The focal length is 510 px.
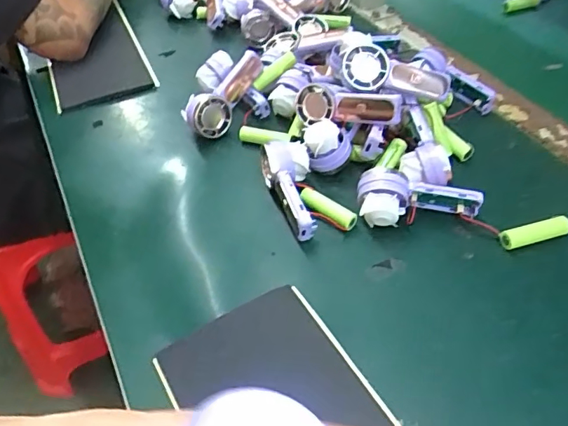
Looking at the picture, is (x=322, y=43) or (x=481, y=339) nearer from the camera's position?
(x=481, y=339)

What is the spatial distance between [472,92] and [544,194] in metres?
0.126

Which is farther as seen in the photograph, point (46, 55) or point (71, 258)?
point (71, 258)

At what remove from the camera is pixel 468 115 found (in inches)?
19.64

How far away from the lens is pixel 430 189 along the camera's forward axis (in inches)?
15.44

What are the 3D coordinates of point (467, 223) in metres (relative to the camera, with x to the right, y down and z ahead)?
(0.143, 0.008, 0.400)

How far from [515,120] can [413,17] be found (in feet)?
1.056

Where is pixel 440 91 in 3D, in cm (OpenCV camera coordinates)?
(13.4, -10.4, 43.9)

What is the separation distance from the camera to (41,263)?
0.941 m

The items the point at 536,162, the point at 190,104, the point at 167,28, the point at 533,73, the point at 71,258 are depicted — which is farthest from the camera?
the point at 71,258

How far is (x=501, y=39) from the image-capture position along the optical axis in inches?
23.67

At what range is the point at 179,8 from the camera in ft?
2.275

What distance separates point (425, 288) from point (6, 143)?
25.72 inches

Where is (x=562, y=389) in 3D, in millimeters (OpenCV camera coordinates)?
(168, 107, 310)

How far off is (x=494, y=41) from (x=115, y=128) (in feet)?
1.467

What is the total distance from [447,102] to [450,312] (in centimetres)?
22.6

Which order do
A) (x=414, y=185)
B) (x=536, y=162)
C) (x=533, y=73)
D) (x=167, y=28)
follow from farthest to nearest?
1. (x=167, y=28)
2. (x=533, y=73)
3. (x=536, y=162)
4. (x=414, y=185)

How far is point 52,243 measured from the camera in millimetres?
929

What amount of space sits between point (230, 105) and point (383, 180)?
18.6cm

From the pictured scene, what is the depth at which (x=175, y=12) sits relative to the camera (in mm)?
699

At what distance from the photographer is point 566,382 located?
31.3 cm

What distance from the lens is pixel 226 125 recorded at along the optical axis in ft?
1.653

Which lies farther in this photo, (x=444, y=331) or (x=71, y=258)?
(x=71, y=258)
